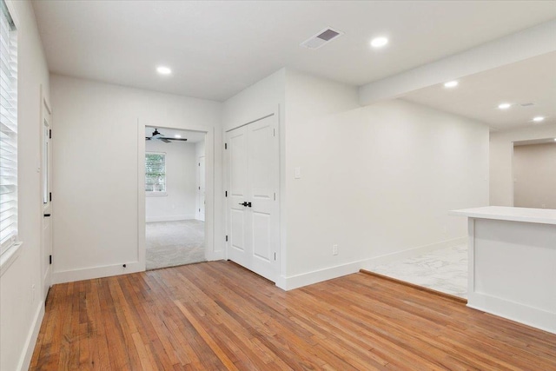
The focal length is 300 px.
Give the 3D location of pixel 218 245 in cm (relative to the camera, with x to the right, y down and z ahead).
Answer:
(-96, 97, 477)

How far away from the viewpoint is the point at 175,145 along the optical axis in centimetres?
971

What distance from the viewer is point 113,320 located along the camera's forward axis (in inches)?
104

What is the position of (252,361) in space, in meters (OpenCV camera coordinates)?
(-0.18, 1.22, 2.04)

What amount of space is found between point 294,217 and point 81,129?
9.60ft

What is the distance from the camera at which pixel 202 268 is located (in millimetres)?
4285

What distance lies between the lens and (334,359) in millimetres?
2062

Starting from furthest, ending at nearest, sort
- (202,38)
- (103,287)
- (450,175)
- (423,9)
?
(450,175)
(103,287)
(202,38)
(423,9)

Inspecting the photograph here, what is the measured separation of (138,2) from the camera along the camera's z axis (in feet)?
7.23

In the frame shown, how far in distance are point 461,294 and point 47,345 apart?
3844 millimetres

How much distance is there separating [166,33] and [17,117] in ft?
4.58

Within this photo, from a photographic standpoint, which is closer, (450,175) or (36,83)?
(36,83)

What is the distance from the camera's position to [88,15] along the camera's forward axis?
2371 millimetres

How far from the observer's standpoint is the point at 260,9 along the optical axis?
229 cm

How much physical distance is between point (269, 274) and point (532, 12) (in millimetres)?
3564

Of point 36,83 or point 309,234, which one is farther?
point 309,234

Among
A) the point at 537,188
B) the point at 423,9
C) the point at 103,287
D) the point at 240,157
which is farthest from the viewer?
the point at 537,188

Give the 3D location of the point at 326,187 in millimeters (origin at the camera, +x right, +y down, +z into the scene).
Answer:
(619, 22, 3795)

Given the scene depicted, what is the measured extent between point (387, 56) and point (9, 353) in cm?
384

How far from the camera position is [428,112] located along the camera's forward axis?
204 inches

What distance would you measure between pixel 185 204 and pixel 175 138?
97.1 inches

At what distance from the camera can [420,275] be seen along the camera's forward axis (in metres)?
3.86
